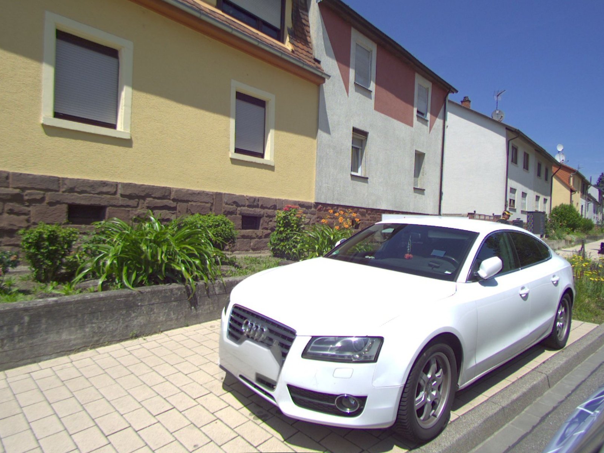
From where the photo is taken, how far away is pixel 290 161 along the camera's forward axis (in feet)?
32.0

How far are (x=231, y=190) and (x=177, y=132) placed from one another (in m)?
1.69

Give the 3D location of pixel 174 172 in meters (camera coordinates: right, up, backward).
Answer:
(-2.52, 1.03, -7.33)

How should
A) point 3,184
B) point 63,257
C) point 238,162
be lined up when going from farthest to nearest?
point 238,162 > point 63,257 > point 3,184

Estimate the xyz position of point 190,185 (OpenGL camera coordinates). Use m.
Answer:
(-2.29, 0.81, -7.59)

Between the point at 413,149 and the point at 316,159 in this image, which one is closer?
the point at 316,159

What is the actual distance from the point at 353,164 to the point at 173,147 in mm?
6983

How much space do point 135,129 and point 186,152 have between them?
1.09 metres

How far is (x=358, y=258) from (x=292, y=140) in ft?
21.3

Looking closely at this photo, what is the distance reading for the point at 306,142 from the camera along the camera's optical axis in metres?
10.2

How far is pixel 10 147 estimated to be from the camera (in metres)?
5.34

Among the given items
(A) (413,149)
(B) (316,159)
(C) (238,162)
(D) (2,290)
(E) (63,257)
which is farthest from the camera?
(A) (413,149)

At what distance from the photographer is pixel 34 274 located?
4.73 meters

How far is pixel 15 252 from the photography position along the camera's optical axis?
410 cm

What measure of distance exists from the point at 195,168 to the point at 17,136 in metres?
3.03

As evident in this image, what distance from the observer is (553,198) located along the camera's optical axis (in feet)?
118

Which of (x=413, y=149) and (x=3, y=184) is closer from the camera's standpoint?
(x=3, y=184)

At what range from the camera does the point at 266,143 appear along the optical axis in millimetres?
9242

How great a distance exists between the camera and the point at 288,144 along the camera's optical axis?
9670 mm

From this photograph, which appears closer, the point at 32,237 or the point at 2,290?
the point at 2,290

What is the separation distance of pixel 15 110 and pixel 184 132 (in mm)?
2801

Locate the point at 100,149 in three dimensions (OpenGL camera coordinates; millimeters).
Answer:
(-3443, 1265, -6275)

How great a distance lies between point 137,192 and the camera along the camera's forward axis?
670cm
